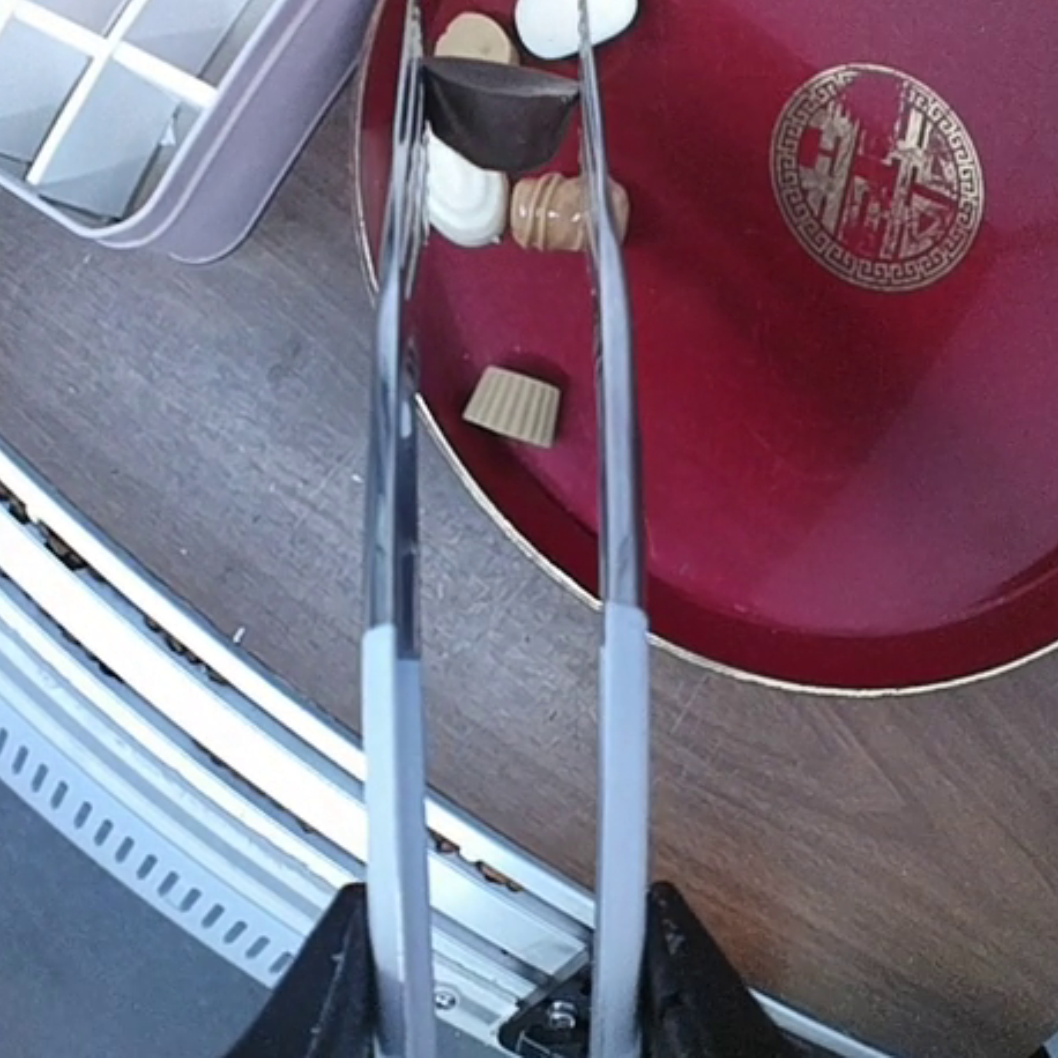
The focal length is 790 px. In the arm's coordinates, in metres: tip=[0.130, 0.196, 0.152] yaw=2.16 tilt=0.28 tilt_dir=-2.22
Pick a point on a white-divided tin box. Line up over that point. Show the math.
White-divided tin box: pixel (139, 88)
Spot straight below the gripper: (552, 606)
Error right in the image ≈ -0.111 m
Error up in the image ≈ 0.157 m
Image right, in the arm's axes = (cos(yaw), sin(yaw)) = (cos(2.16), sin(2.16)) = (-0.556, 0.831)
Image up, in the arm's axes = (-sin(yaw), cos(yaw)) = (-0.831, -0.556)
Move = error right * image right + error up * image up = -0.111 * (-0.556, 0.831) + 0.157 * (-0.831, -0.556) = (-0.069, -0.180) m
New position = tip + move = (0.130, 0.196) + (-0.069, -0.180) = (0.061, 0.016) m
Length of the move = sqrt((-0.069)^2 + (-0.180)^2) = 0.193 m
Already lined up (within 0.02 m)? 0.193 >= 0.02, so no
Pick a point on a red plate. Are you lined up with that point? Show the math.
Red plate: pixel (925, 179)
Spot straight below the gripper: (552, 606)
Error right in the image ≈ 0.116 m
Error up in the image ≈ 0.130 m
Image right, in the arm's axes = (cos(yaw), sin(yaw)) = (cos(2.16), sin(2.16)) = (-0.556, 0.831)
Image up, in the arm's axes = (-sin(yaw), cos(yaw)) = (-0.831, -0.556)
Move = error right * image right + error up * image up = 0.116 * (-0.556, 0.831) + 0.130 * (-0.831, -0.556) = (-0.173, 0.024) m
New position = tip + move = (0.130, 0.196) + (-0.173, 0.024) = (-0.043, 0.220) m
Length of the move = sqrt((-0.173)^2 + 0.024^2) = 0.175 m
Lined up (within 0.02 m)? 0.175 >= 0.02, so no
